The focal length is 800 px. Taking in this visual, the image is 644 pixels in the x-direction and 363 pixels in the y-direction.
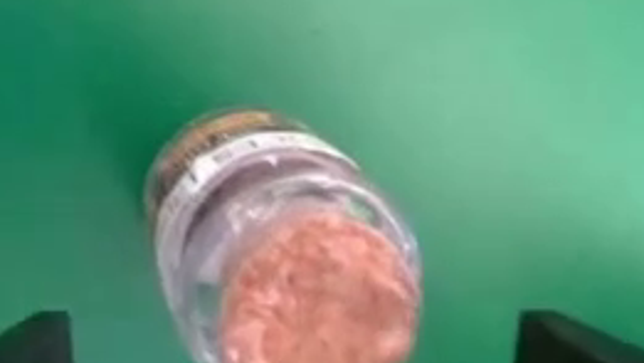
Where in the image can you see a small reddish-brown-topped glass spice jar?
(284,267)

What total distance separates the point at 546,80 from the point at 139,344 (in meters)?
0.110

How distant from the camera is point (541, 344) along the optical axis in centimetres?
9.9

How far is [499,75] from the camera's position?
0.605 ft

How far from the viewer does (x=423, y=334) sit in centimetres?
19.7

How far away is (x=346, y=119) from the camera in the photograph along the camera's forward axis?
17.8 cm

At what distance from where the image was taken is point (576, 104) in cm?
19.1

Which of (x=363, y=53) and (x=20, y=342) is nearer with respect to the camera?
(x=20, y=342)

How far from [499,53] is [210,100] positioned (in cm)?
6.5

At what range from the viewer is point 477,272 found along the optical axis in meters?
0.196

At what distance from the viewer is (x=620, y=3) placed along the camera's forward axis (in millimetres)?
187

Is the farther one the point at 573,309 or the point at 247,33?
the point at 573,309

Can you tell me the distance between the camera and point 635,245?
0.674 feet

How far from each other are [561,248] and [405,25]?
0.223ft

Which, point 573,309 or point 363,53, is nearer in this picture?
point 363,53

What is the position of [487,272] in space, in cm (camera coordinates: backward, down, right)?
(-19.7, 2.2, 3.9)

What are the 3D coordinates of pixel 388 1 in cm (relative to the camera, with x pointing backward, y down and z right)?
(-17.3, -3.8, 1.3)
